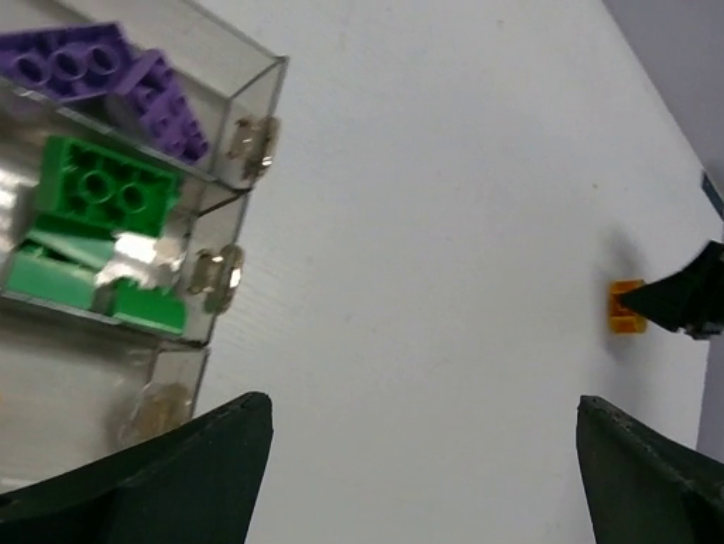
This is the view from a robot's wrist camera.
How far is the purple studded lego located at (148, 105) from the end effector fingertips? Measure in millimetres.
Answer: 217 millimetres.
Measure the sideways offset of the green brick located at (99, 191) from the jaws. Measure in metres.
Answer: 0.146 metres to the left.
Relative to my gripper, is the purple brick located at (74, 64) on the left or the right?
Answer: Left.
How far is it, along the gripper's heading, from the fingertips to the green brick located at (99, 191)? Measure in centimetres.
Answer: 12.2 centimetres.
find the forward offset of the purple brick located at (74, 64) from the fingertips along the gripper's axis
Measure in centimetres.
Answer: 18.5 centimetres.
